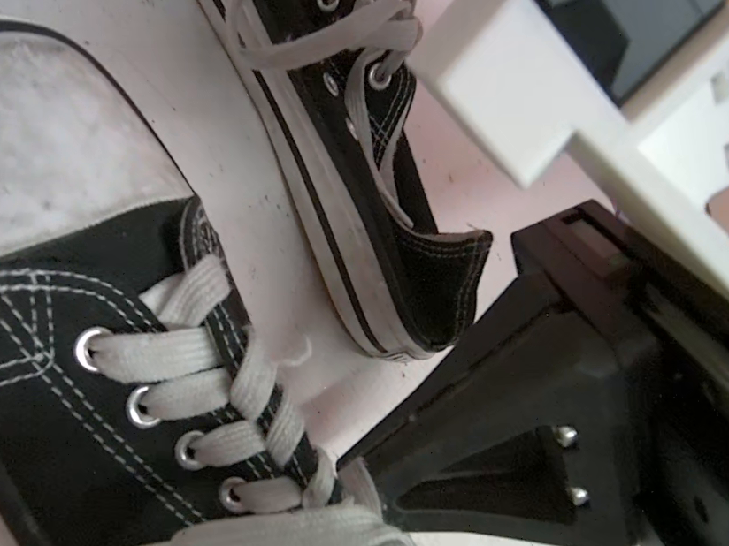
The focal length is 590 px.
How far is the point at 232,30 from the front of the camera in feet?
0.71

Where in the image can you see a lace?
(258, 537)

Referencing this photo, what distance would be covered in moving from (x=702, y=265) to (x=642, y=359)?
23 mm

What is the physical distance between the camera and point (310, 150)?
235 mm

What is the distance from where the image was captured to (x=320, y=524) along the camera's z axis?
0.13 meters

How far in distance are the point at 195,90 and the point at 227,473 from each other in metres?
0.14

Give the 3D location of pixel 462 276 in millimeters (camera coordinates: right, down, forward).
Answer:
(35, 2, 231)

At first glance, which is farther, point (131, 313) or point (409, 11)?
point (409, 11)

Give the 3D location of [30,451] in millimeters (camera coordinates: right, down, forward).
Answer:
(-69, 34, 112)

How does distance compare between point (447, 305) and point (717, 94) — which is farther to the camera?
point (447, 305)

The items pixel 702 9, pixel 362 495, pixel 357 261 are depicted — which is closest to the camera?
pixel 702 9

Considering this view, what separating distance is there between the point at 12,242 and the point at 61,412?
34 millimetres

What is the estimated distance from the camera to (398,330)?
0.754 ft

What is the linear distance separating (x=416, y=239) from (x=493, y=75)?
0.12 m

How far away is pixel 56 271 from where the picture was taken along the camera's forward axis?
121 mm

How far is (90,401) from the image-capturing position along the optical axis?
12.2 cm

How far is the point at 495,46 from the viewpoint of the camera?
121 mm

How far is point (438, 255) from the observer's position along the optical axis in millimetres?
233
